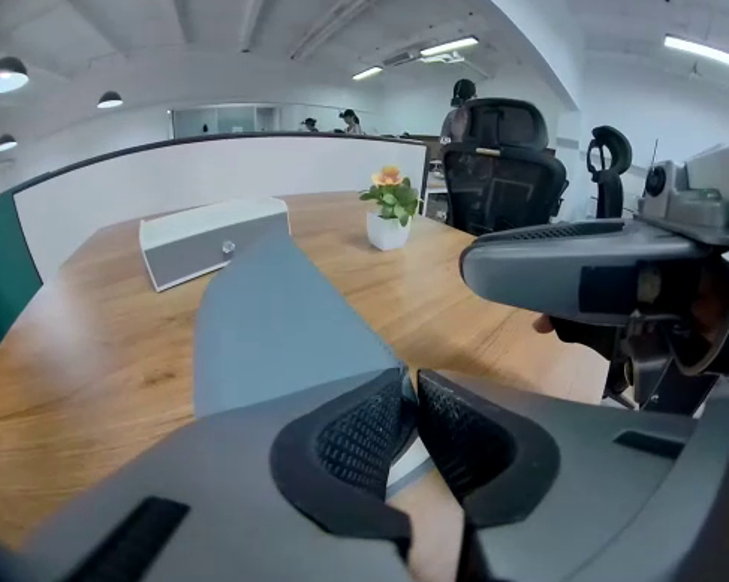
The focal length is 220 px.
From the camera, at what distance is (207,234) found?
0.32 metres

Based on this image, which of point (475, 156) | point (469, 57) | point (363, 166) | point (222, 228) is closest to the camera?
point (222, 228)

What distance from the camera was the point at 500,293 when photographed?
89mm

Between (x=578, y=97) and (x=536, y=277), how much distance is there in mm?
4262

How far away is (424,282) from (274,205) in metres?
0.30

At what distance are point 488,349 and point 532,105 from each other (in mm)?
772

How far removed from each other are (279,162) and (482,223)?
862mm

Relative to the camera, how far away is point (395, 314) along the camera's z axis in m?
0.28

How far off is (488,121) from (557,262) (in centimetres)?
83.6

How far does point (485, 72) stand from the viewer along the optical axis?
2620mm

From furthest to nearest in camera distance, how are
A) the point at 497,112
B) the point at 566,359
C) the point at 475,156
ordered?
the point at 475,156 → the point at 497,112 → the point at 566,359

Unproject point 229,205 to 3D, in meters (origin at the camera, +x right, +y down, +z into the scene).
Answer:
(-0.268, -0.157, 0.402)

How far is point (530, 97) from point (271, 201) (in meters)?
4.63

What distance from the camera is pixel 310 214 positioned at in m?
0.62

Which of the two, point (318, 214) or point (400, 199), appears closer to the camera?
point (400, 199)

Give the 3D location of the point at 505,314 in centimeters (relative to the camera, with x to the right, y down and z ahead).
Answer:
(19.2, 3.8, 27.5)

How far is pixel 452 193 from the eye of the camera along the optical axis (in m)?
0.91

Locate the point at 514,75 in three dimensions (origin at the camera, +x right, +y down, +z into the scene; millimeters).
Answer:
(2456, -3723, 2292)

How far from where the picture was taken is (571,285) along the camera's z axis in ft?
0.21

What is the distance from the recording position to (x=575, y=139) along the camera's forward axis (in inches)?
80.34

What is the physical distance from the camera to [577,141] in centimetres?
203.2

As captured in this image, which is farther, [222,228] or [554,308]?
[222,228]

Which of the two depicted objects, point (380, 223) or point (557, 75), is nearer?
point (380, 223)
